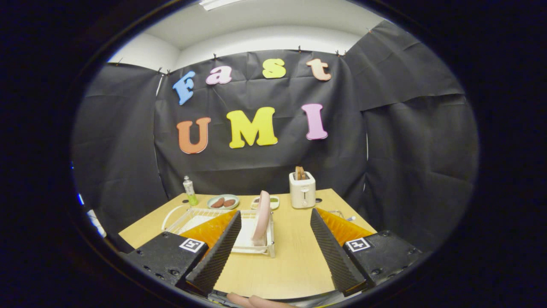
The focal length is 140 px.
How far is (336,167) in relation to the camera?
989 mm

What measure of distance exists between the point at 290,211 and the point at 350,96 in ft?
3.54

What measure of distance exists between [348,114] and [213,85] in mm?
1132

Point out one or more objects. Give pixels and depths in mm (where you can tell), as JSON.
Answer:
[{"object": "white toaster", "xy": [302, 190], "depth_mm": 654}, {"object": "green bottle", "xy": [189, 191], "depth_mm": 701}, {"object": "basket", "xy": [246, 234], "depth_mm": 443}, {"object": "dish rack", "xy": [201, 216], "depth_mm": 560}, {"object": "plate", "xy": [261, 217]}]

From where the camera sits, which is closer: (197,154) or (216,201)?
(216,201)

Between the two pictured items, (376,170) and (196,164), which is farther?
(196,164)

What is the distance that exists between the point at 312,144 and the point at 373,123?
1.736 ft

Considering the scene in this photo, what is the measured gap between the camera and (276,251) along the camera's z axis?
1.160 feet

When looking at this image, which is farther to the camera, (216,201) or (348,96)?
(348,96)

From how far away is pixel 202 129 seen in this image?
93.9cm

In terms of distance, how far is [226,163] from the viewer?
3.213 feet

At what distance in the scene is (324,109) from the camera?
94.5 centimetres

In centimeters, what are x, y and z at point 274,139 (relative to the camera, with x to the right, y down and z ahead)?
(-1.7, -15.1, 97.8)

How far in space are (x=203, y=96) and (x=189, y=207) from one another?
956mm

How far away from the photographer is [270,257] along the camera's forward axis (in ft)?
1.05

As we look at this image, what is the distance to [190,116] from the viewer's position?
2.988 ft

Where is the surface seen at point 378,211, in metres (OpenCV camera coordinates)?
(0.774, 0.477, 0.756)

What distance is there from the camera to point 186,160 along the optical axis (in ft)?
3.09
